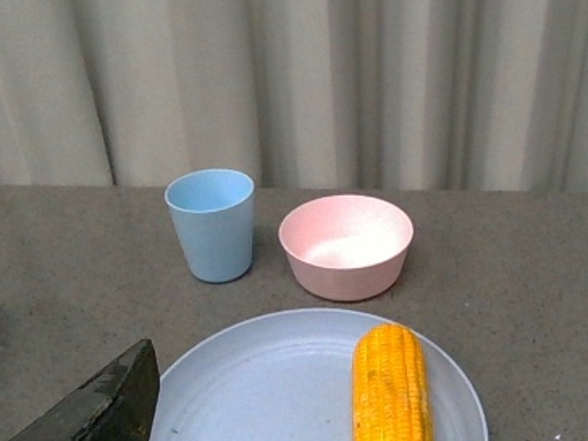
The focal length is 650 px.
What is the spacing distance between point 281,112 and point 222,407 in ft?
1.206

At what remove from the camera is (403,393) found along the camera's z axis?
0.396 metres

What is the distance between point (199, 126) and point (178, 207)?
16.0 centimetres

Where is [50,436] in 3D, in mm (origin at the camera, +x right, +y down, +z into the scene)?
(-29, 26, 79)

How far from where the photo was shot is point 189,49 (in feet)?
2.178

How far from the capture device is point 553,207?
675 millimetres

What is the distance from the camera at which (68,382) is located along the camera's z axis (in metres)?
0.503

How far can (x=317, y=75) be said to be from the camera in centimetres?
67.4

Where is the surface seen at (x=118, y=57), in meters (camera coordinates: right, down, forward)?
(-0.183, -0.172, 0.693)

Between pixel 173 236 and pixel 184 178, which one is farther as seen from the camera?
pixel 173 236

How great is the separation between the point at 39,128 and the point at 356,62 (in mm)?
358

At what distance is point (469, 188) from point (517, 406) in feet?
1.139

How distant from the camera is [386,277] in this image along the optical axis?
0.548 m

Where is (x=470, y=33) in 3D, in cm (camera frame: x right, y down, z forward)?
(18.5, -19.6, 65.6)

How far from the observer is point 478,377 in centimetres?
46.6

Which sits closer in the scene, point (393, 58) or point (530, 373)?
point (530, 373)

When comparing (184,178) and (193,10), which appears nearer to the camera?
(184,178)

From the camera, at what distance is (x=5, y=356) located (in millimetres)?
534

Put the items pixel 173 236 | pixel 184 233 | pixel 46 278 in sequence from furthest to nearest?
pixel 173 236 > pixel 46 278 > pixel 184 233

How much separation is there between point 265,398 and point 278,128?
35.7 cm

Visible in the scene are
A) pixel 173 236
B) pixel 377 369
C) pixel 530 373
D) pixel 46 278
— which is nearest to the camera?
pixel 377 369

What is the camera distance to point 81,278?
2.023ft

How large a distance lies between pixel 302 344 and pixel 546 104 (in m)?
0.382
